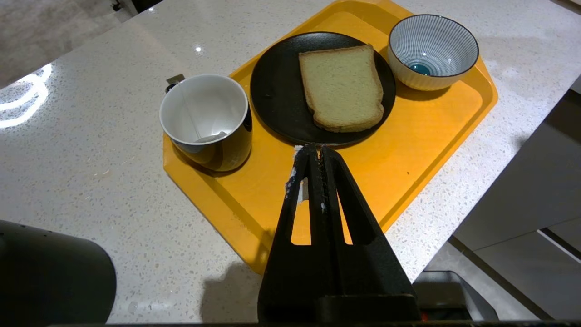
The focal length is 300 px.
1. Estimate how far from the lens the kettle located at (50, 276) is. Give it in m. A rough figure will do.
0.23m
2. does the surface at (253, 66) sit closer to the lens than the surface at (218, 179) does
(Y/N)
N
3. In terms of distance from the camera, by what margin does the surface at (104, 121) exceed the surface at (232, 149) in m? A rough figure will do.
0.09m
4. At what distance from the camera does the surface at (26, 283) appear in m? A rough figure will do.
0.21m
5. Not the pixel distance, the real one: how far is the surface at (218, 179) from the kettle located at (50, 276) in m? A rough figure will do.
0.18m
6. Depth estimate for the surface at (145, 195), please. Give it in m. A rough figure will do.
0.36m
